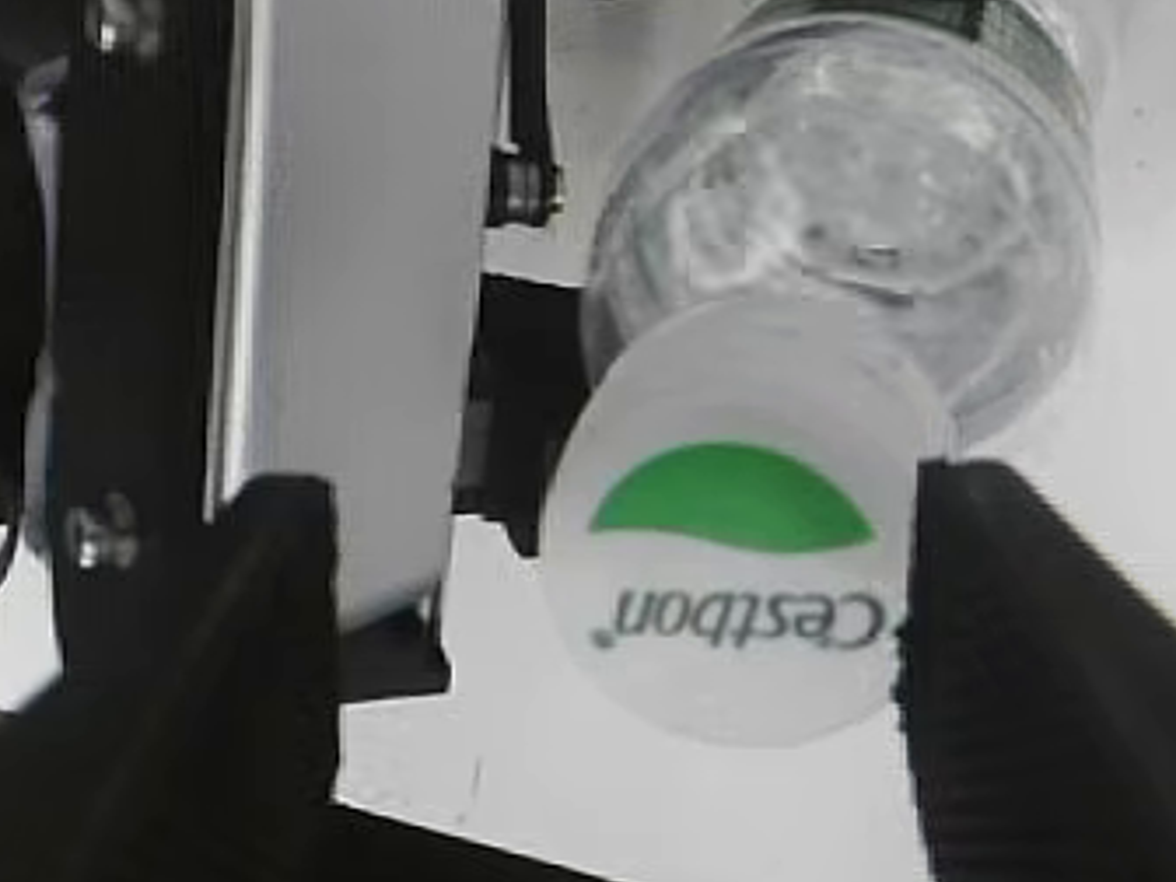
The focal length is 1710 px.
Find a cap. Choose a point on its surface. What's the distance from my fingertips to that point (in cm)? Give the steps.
Where the fingertips would meet: pixel (625, 596), depth ≈ 12.1 cm
Cap: pixel (729, 558), depth ≈ 13.1 cm
Forward = object depth − fingertip depth = 13.1 − 12.1 = 1.0 cm
Right of the fingertips ≈ 0.8 cm
Down from the fingertips ≈ -0.1 cm
Straight-line distance = √(forward² + right² + down²) = √(1.0² + 0.8² + (-0.1)²) = 1.3 cm
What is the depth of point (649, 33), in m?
0.301
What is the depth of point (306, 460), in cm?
14.2
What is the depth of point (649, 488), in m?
0.131
